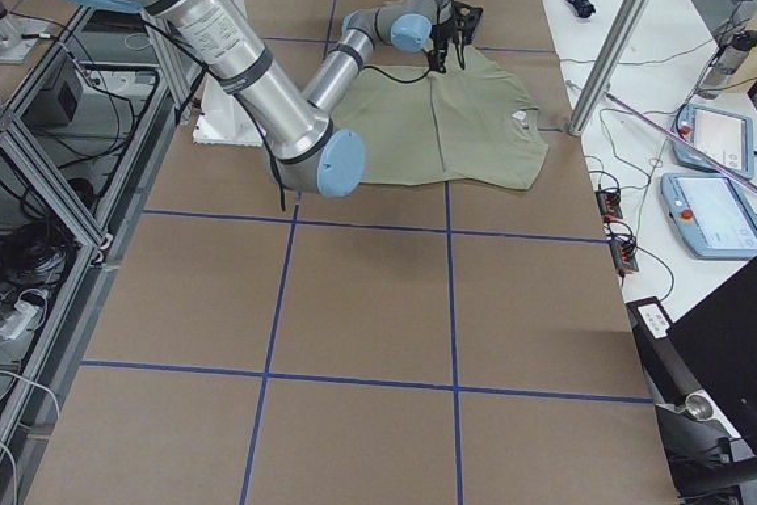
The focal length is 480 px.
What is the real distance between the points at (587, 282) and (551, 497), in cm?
49.2
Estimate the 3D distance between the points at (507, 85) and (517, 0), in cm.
53.8
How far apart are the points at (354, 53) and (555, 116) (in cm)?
77.1
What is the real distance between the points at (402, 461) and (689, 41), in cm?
196.0
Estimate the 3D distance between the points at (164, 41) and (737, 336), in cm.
142.5
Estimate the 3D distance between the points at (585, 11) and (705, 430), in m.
1.646
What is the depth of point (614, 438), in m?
0.950
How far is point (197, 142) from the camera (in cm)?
140.9
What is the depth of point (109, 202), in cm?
221.7
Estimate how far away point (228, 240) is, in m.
1.217
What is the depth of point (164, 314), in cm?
110.0
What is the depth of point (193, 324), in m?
1.087
